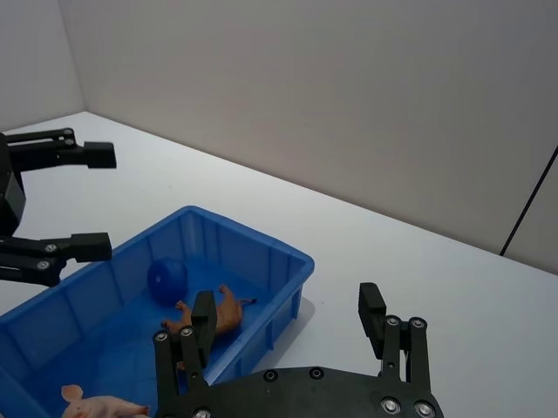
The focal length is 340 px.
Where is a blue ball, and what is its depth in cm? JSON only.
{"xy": [166, 279], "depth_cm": 36.1}
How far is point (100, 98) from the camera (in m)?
0.831
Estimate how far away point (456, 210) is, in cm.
49.2
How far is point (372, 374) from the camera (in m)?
0.322
